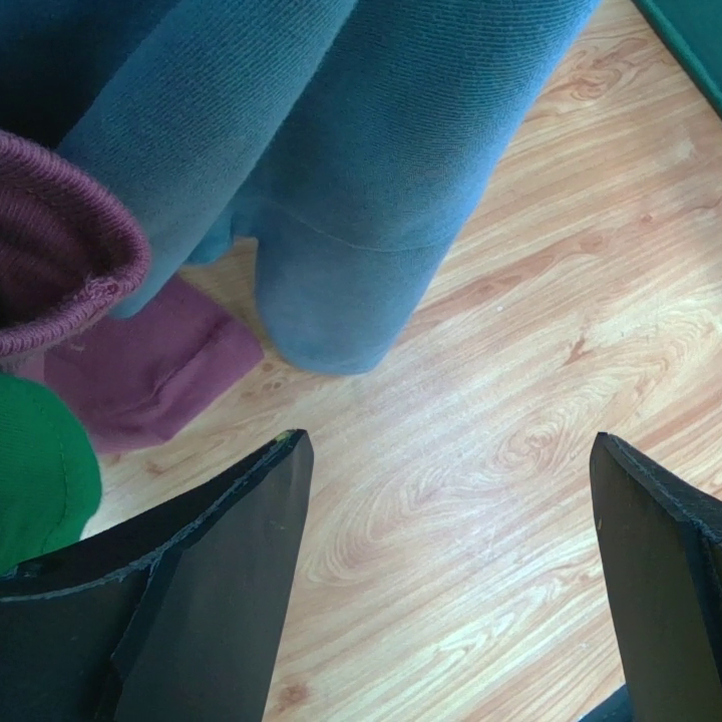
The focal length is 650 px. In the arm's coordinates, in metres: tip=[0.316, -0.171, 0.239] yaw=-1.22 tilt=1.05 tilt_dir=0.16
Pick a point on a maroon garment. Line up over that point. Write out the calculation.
Maroon garment: at (147, 367)
Where the gripper would land: (322, 456)
Offset right in the picture ≈ -0.093 m
Offset up in the picture ≈ 0.044 m
Picture right, in the arm's axes = (cos(yaw), sin(yaw)) = (cos(-1.22), sin(-1.22)) = (0.344, -0.939)
Picture up, in the arm's axes = (-sin(yaw), cos(yaw)) = (0.939, 0.344)
Move = offset right · picture right + offset up · picture up = -0.093 · (0.344, -0.939) + 0.044 · (0.939, 0.344) = (0.009, 0.102) m
New position = tip + move = (0.316, -0.171) + (0.009, 0.102) = (0.325, -0.069) m
Length of the move = √(0.009² + 0.102²) = 0.102 m
Lined up before the move (within 0.02 m)? 0.102 ≥ 0.02, so no
